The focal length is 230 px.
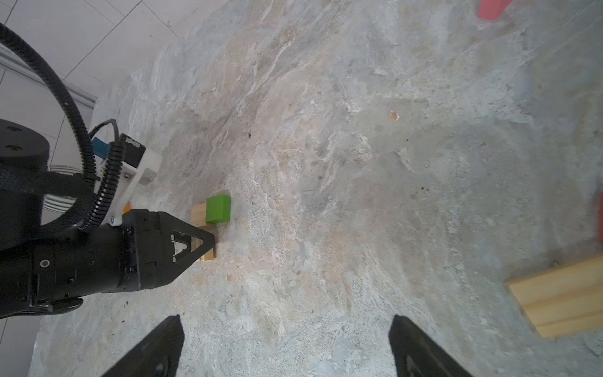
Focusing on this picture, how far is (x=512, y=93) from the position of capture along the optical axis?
19.0 centimetres

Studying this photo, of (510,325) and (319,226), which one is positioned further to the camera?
(319,226)

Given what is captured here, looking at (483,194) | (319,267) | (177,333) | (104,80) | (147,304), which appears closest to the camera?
(177,333)

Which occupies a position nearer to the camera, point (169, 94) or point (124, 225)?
point (124, 225)

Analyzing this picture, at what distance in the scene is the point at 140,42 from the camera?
512 mm

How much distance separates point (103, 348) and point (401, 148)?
52.0 cm

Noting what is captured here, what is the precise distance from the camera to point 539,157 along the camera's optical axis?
0.173 m

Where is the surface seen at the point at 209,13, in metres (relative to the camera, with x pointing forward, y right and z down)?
(0.442, -0.180, -0.316)

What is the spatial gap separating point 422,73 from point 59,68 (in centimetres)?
84.5

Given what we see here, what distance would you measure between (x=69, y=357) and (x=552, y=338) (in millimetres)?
670

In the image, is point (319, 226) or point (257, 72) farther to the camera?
point (257, 72)

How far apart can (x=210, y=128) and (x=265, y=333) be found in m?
0.281

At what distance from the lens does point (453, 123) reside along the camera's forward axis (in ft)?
0.662

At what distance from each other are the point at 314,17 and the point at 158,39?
41.0 centimetres

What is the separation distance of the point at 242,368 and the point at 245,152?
23.5cm

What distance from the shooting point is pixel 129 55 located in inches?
21.22

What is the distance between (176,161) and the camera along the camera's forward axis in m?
0.373

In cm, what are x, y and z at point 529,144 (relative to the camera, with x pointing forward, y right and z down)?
(17.7, 16.1, -2.9)

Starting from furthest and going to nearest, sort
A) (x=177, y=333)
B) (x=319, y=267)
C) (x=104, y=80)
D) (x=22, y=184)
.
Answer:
(x=104, y=80) → (x=319, y=267) → (x=22, y=184) → (x=177, y=333)

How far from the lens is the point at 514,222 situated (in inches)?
6.64

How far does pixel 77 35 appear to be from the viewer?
490mm

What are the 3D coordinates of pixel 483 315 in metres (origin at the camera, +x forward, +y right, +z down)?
(0.162, 0.124, 0.082)

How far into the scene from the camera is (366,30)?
266 mm
